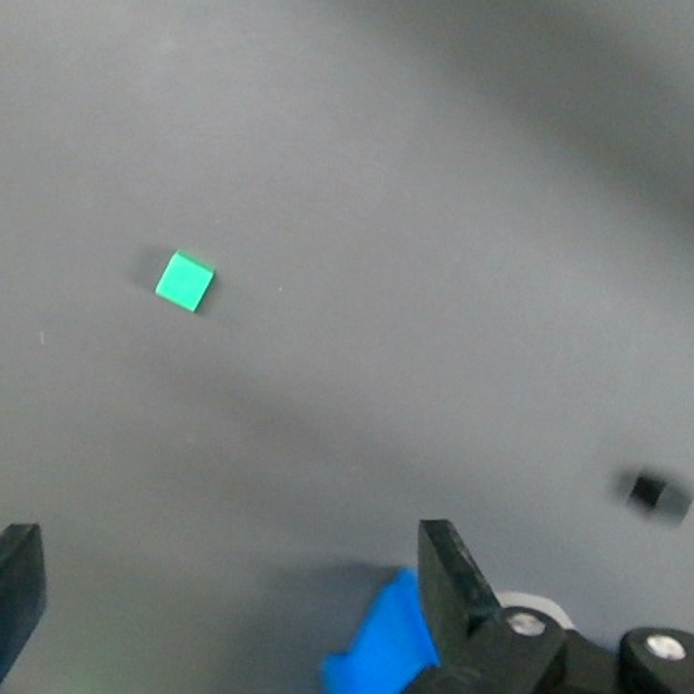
Reaching the green cube seen at (186, 280) means the fingers travel 2.6 in left, 2.5 in up and 15.5 in forward.
